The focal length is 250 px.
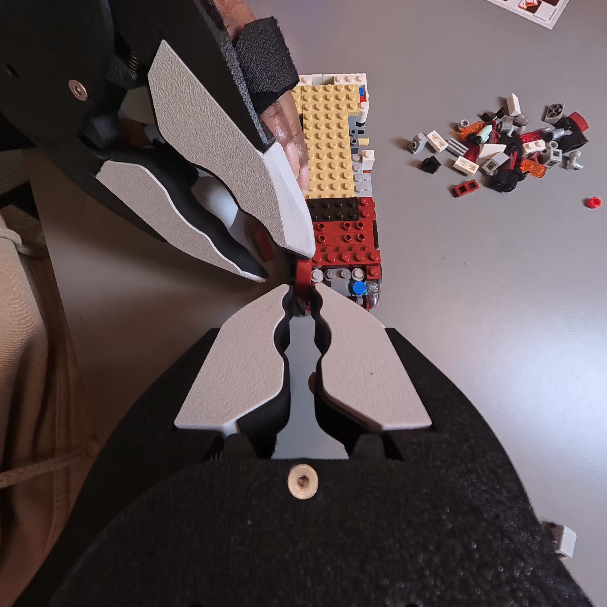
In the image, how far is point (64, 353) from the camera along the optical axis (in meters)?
0.174

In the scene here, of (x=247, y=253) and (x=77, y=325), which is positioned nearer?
(x=247, y=253)

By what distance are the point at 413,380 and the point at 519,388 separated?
0.142 meters

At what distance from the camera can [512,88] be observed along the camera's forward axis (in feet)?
0.685

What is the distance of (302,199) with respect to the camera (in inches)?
4.54

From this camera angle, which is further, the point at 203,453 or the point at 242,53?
the point at 242,53

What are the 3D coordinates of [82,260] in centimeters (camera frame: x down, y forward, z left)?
(-3.1, 18.1, 15.8)

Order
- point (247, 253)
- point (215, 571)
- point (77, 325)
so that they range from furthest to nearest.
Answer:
point (77, 325) → point (247, 253) → point (215, 571)

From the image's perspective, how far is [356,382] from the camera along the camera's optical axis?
0.244 ft

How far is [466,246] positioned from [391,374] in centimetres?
15.2

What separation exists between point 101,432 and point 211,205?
161 millimetres

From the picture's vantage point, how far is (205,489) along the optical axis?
48 mm

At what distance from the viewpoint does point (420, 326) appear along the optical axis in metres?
0.172

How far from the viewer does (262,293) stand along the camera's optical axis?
17.7cm

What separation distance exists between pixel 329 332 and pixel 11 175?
15.90 inches

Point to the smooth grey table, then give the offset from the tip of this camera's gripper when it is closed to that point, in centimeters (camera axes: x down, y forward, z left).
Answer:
(476, 328), offset (2.5, 2.7, -11.7)

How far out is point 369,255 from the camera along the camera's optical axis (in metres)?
0.146

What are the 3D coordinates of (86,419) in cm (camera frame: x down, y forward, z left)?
(7.5, 16.5, 14.0)
